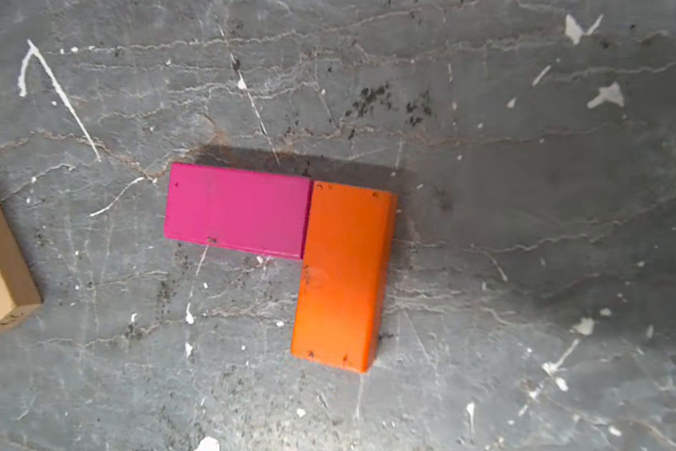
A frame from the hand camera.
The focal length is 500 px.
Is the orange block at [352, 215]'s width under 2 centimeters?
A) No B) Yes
A
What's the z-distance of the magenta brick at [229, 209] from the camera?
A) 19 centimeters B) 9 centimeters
A
